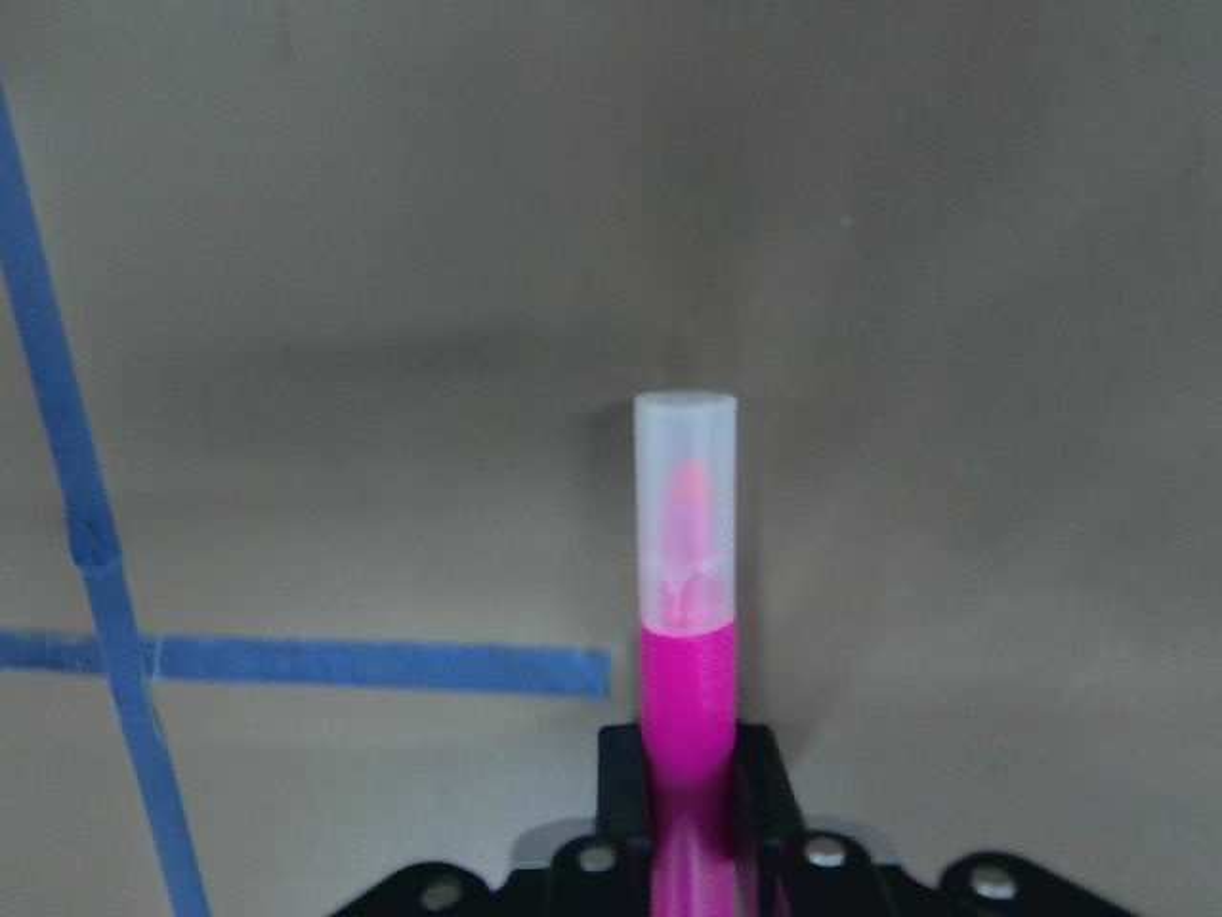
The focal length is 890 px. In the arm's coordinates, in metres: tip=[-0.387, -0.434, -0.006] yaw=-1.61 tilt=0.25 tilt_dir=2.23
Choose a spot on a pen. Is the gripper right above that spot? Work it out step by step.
Pen: at (684, 428)
Going straight down, the gripper lands at: (684, 779)
Gap right in the image ≈ 0.002 m
Gap up in the image ≈ 0.069 m
Image right, in the arm's axes = (cos(yaw), sin(yaw)) = (cos(-1.61), sin(-1.61)) = (-0.039, -0.999)
Image up, in the arm's axes = (-sin(yaw), cos(yaw)) = (0.999, -0.039)
Move = gap right × image right + gap up × image up = 0.002 × (-0.039, -0.999) + 0.069 × (0.999, -0.039) = (0.069, -0.005) m
New position = tip + move = (-0.387, -0.434) + (0.069, -0.005) = (-0.318, -0.439) m
Length of the move = √(0.069² + (-0.005)²) = 0.069 m
Lined up (within 0.02 m)? 0.069 ≥ 0.02, so no
